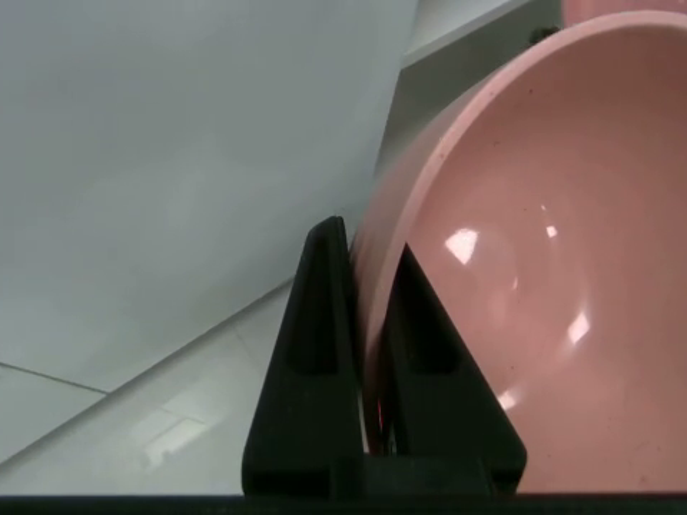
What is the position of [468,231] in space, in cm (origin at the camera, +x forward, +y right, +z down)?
(16.0, 4.2, -0.9)

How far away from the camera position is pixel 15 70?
0.171 m

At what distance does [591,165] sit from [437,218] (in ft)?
0.177

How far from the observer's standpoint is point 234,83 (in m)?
0.247

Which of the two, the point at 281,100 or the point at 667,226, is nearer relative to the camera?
the point at 667,226

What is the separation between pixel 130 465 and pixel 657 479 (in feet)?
2.089

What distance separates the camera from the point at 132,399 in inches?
24.80

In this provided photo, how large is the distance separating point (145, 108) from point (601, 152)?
19.5 cm

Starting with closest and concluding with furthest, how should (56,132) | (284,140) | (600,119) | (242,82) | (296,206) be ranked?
(600,119) → (56,132) → (242,82) → (284,140) → (296,206)

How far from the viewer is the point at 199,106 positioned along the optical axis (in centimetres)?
24.5

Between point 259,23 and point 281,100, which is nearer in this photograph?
point 259,23

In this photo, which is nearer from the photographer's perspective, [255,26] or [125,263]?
[255,26]

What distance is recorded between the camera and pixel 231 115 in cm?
26.6

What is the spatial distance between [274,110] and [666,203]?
209 millimetres

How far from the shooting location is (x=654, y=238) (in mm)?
164

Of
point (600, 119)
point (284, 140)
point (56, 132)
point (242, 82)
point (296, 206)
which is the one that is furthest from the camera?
point (296, 206)

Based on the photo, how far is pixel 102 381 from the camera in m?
0.468

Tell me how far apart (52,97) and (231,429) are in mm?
550

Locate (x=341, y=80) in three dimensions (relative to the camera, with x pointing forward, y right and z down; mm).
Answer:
(306, -2, -114)

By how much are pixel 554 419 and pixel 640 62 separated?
0.373 ft

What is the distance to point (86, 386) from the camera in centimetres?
45.5

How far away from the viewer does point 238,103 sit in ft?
0.859

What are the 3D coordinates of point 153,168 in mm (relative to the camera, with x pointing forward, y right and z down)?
(260, -106, -50)
